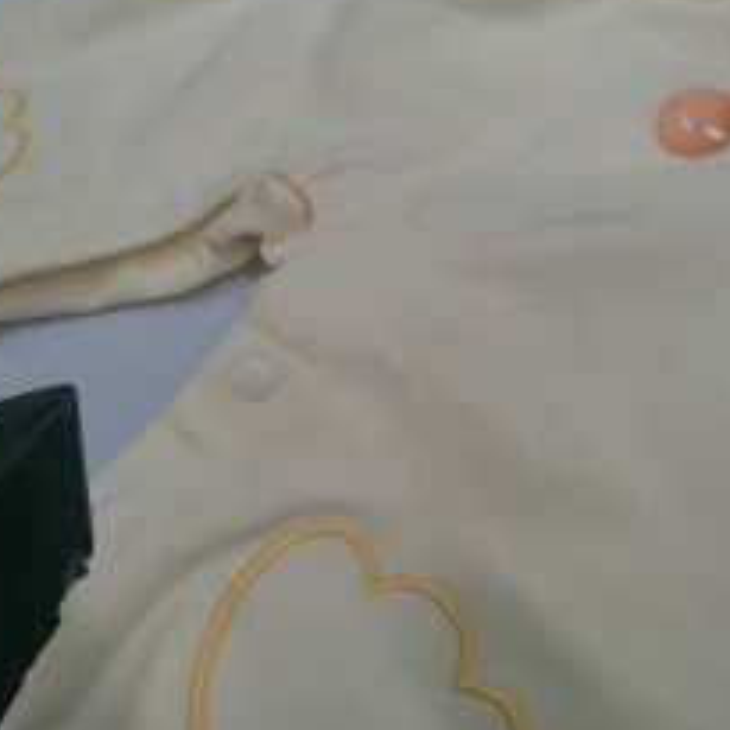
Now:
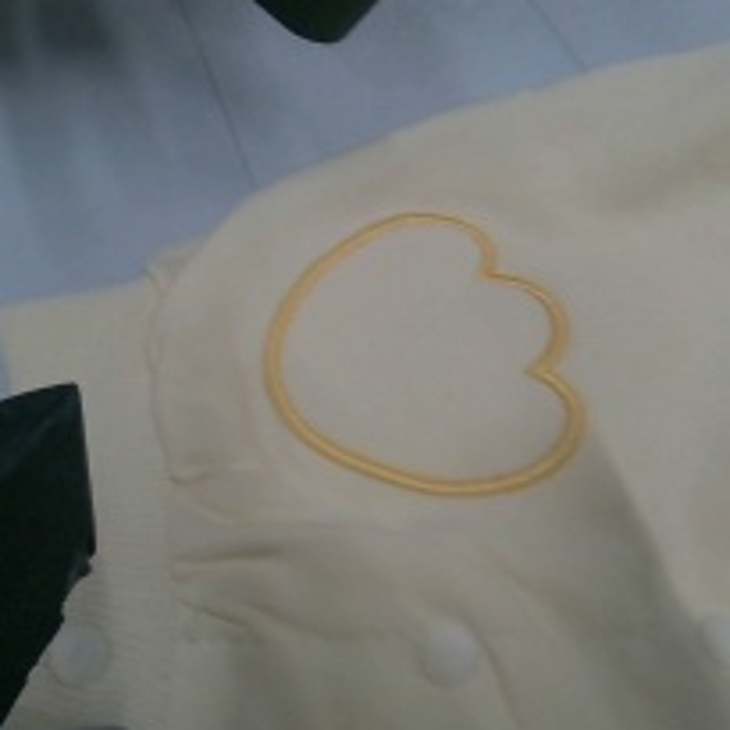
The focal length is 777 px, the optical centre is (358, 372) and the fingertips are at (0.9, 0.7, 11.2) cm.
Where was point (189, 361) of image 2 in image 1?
out of view
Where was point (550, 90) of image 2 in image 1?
out of view
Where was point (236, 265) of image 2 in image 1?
out of view
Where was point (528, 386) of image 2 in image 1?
[1, 132]
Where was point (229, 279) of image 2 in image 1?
out of view
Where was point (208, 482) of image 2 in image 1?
out of view
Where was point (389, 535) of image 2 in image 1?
out of view
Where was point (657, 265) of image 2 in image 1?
[93, 66]
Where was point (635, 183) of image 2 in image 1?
[79, 27]
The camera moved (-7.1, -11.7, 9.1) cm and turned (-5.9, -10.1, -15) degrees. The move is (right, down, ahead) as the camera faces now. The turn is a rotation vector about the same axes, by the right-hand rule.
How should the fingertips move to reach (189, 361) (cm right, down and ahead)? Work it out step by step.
Match in image 1: out of view, so can't triangulate
Estimated depth ≈ 14.5 cm
Right of the camera = (x - centre x) · depth / focal length = (189 - 358) · 14.5 / 777 = -3.2 cm
Down from the camera = (y - centre y) · depth / focal length = (361 - 372) · 14.5 / 777 = -0.2 cm
Offset = (right, down, depth) - fingertips = (-3.2, -0.2, 14.5) - (0.9, 0.7, 11.2) = (-4.1, -0.9, 3.3) cm
Would closing now pinch that exact spot? no
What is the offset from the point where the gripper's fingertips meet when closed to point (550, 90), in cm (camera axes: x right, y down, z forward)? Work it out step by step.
Match in image 1: out of view, so can't triangulate
Estimated depth ≈ 17.3 cm
Right of the camera = (x - centre x) · depth / focal length = (550 - 358) · 17.3 / 777 = 4.3 cm
Down from the camera = (y - centre y) · depth / focal length = (90 - 372) · 17.3 / 777 = -6.3 cm
Offset = (right, down, depth) - fingertips = (4.3, -6.3, 17.3) - (0.9, 0.7, 11.2) = (3.4, -7.0, 6.1) cm
Would closing now pinch that exact spot? no
